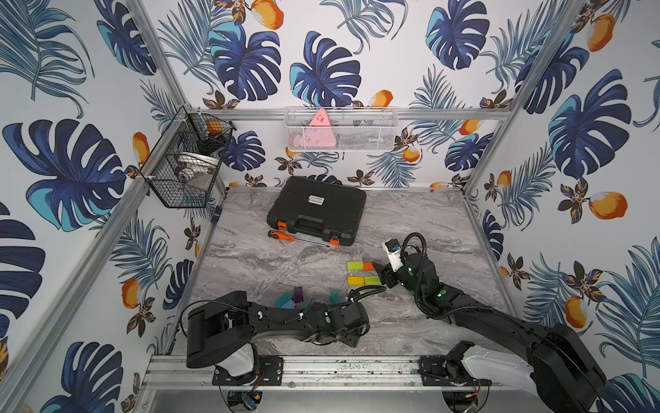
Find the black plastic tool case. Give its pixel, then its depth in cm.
(331, 212), 104.3 cm
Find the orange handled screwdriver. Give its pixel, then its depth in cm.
(273, 234), 104.4 cm
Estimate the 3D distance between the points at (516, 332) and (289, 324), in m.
0.429
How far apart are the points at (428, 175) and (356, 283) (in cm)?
64.4
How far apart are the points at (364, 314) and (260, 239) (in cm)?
57.6
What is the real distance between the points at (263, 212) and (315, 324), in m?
0.698
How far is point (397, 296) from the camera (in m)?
0.912
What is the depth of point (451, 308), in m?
0.585
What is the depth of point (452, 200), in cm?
120.6
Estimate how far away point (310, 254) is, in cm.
102.2
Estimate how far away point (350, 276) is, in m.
0.965
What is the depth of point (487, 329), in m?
0.520
